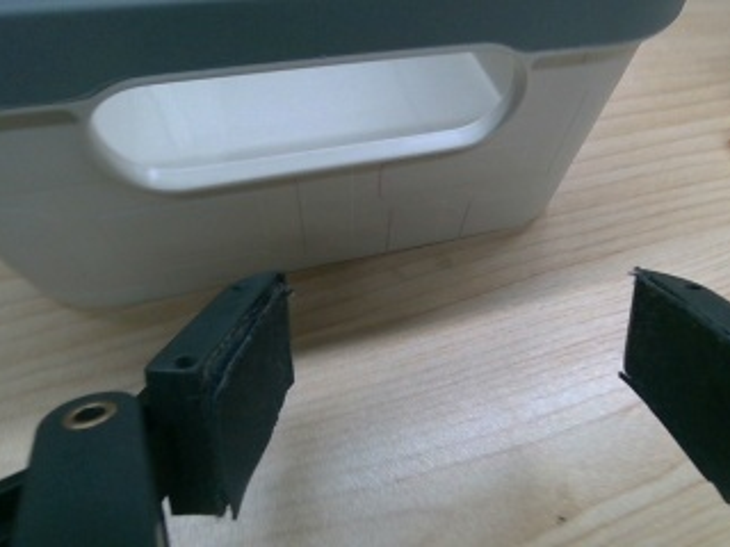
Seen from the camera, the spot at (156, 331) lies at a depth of 148 mm.
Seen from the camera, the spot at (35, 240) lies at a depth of 121 mm.
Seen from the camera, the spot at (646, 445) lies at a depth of 129 mm.
